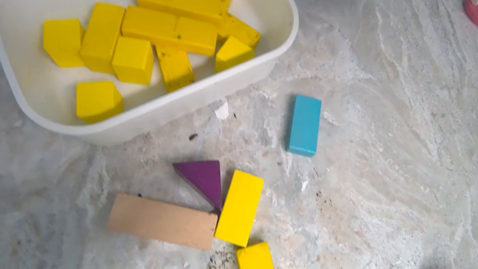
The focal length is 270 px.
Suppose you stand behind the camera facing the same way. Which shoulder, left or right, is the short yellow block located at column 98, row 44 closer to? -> left
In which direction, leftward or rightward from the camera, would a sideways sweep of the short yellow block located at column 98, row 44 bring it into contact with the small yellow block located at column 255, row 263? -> rightward
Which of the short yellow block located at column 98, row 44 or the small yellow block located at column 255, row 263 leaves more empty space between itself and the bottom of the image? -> the short yellow block
